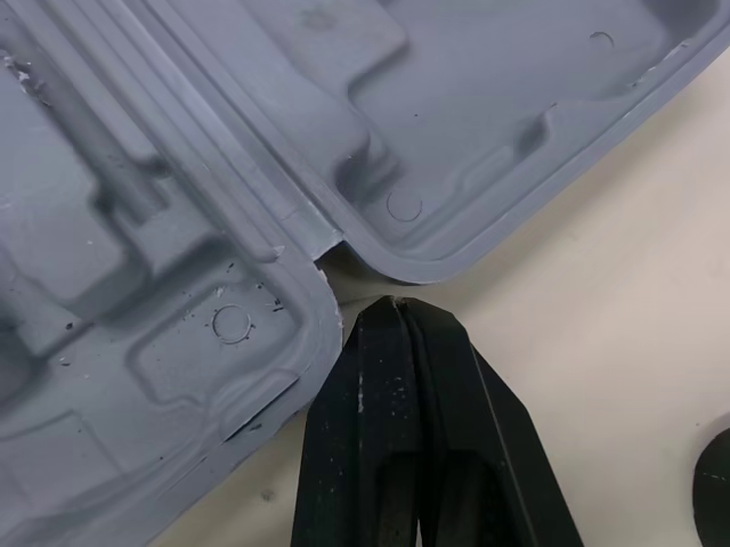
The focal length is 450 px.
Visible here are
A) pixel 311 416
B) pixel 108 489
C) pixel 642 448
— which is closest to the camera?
pixel 311 416

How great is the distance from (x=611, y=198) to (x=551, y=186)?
0.027 meters

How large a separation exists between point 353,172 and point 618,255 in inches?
2.82

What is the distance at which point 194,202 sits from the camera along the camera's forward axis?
0.299 feet

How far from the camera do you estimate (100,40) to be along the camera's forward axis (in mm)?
90

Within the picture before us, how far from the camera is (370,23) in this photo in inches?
4.19

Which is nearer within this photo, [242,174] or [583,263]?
[242,174]

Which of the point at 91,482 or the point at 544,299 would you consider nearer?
the point at 91,482

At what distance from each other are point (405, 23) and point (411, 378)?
0.300ft

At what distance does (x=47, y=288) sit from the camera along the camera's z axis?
0.086 m

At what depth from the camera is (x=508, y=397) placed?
0.218 ft

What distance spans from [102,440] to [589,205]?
12.4 centimetres

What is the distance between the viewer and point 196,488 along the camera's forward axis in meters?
0.080

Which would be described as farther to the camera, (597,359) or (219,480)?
(597,359)

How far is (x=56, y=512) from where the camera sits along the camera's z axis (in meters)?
0.085

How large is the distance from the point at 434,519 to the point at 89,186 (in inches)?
3.44

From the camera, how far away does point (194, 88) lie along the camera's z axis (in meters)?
0.090

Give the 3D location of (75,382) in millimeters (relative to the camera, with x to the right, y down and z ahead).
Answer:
(-61, 22, 93)

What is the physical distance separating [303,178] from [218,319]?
0.117 feet

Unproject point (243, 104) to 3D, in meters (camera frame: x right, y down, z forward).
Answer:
(-0.025, -0.035, 0.090)

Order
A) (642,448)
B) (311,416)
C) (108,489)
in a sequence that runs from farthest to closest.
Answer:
(642,448) → (108,489) → (311,416)

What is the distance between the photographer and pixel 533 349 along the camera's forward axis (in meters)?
0.106

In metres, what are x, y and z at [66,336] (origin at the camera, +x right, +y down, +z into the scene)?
(-0.062, 0.012, 0.092)
